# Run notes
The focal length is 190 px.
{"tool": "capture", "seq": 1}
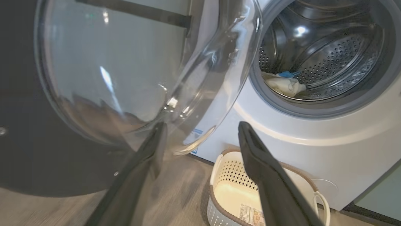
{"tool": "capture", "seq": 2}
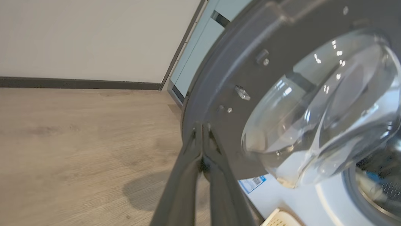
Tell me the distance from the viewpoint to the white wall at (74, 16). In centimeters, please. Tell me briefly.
Maybe 62.9 cm.

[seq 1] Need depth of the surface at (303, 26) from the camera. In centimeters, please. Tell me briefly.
Estimated at 67.2 cm.

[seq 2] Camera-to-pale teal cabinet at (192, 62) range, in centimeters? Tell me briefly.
88.6 cm.

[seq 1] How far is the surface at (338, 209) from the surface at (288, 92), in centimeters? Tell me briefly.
Roughly 42.6 cm in a straight line.

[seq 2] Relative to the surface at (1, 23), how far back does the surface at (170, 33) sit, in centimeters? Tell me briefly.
Depth difference is 29.3 cm.

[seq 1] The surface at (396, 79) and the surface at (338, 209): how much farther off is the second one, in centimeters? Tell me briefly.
24.2 cm.

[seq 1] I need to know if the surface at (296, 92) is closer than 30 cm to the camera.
No

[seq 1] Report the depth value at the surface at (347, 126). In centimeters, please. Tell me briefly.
Maybe 47.3 cm.

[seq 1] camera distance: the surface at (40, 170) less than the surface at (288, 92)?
Yes

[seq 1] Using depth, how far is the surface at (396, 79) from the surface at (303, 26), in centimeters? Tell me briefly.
39.0 cm

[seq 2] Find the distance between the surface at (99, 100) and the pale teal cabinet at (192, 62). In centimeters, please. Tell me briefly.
Looks like 45.6 cm.

